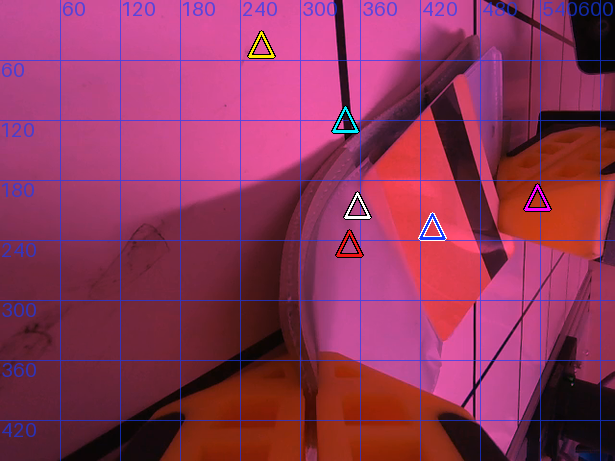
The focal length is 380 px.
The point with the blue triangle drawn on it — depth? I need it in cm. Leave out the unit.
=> 12.7
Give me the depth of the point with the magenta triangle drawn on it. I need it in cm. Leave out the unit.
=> 14.5
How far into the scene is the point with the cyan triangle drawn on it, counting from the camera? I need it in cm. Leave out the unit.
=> 10.5
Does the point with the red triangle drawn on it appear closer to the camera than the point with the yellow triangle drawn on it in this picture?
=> no
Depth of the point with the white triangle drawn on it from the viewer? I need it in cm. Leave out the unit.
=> 10.6
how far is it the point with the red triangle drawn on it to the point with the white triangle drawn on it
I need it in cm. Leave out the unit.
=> 1.1
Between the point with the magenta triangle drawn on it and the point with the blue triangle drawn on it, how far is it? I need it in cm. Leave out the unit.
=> 5.2
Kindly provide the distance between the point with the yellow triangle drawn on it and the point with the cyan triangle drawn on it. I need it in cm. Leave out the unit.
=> 3.2
